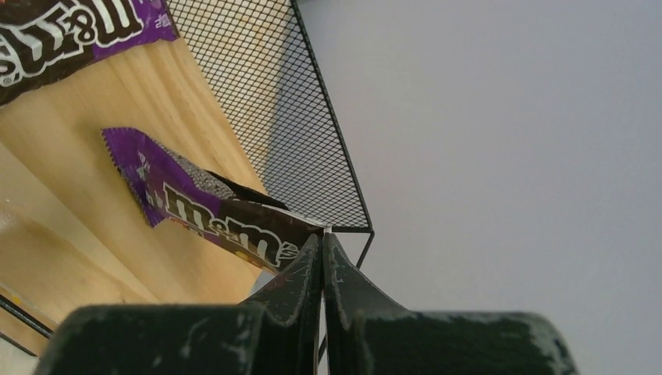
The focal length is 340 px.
(1) how much deeper in the frame is pixel (316, 167) than pixel (83, 289)
No need to be exact.
Solution: 0.41 m more distance.
(2) I'm trying to tell which is farther from the camera, pixel (567, 297) or pixel (457, 174).
Solution: Pixel (457, 174) is the more distant one.
(3) So how far is pixel (567, 297) from pixel (457, 174)? No need to be exact.
Solution: Close to 0.19 m.
(4) Say the depth of pixel (212, 277). No need to be exact.
Solution: It's 0.23 m away.
(5) Give an estimate of the distance between pixel (316, 167) and pixel (212, 277). No need to be exact.
Solution: Close to 0.36 m.
(6) Range to pixel (581, 67)? No need to be exact.
Solution: Close to 0.41 m.
(7) Pixel (436, 120) is how far from pixel (581, 67)? No need to be exact.
Solution: About 0.18 m.
(8) Is the separation between pixel (436, 120) and the camera under 0.3 m? Write 1 for yes and 0 for no.
Solution: 0
